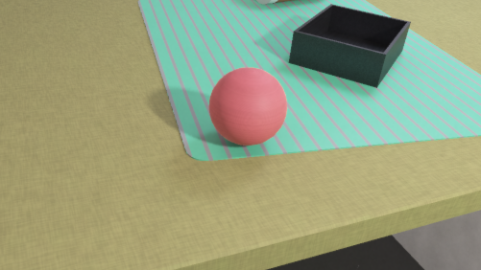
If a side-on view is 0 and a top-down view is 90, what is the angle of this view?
32 degrees
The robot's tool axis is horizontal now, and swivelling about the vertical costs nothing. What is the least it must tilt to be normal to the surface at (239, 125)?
1 degree
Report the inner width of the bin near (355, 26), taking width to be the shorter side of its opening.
4 inches
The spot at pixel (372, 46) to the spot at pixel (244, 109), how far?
13 inches
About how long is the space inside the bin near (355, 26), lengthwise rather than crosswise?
5 inches
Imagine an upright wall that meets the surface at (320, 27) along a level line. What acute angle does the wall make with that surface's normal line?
90 degrees
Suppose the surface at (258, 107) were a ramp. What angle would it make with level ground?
62 degrees
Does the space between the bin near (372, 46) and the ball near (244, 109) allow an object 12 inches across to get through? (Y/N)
N
